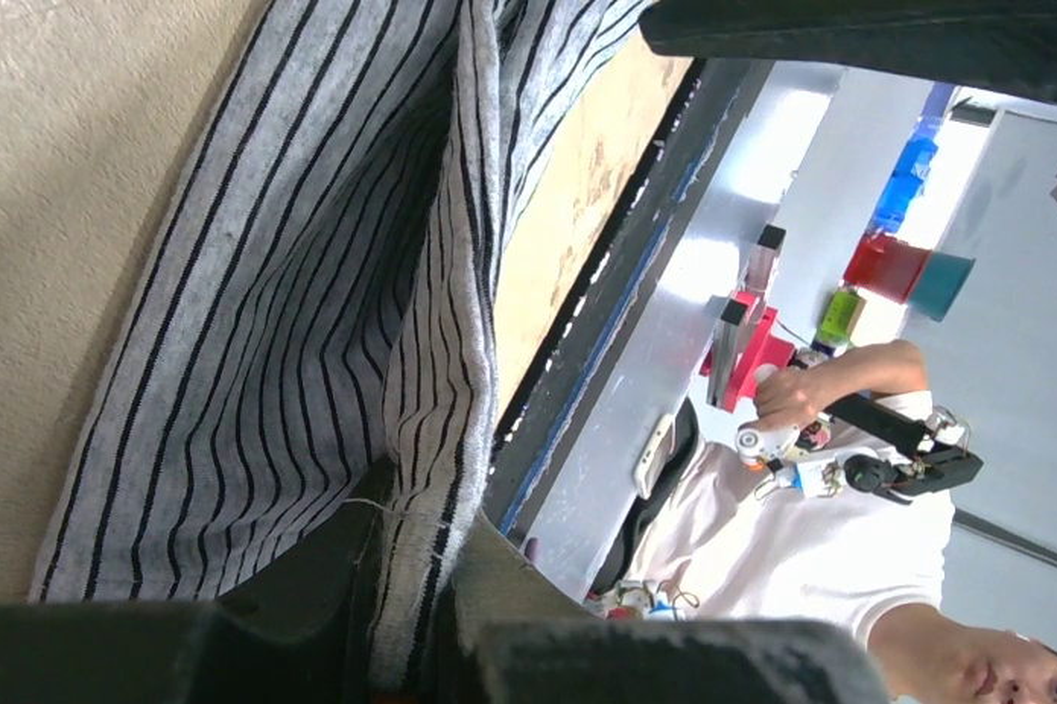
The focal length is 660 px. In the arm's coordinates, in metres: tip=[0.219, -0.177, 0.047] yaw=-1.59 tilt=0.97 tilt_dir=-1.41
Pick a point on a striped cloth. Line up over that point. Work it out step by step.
Striped cloth: pixel (300, 365)
Where the gripper would land: (361, 442)
Offset right in the image ≈ -0.005 m
Offset up in the image ≈ 0.022 m
Image right, in the arm's axes = (cos(yaw), sin(yaw)) = (cos(-1.59), sin(-1.59)) = (-0.019, -1.000)
Image up, in the arm's axes = (-sin(yaw), cos(yaw)) = (1.000, -0.019)
Move = offset right · image right + offset up · image up = -0.005 · (-0.019, -1.000) + 0.022 · (1.000, -0.019) = (0.022, 0.005) m
Target = tip + move = (0.219, -0.177) + (0.022, 0.005) = (0.241, -0.172) m
Length of the move = √(0.022² + 0.005²) = 0.023 m
Lined up to begin with (within 0.02 m)? 0.023 ≥ 0.02, so no
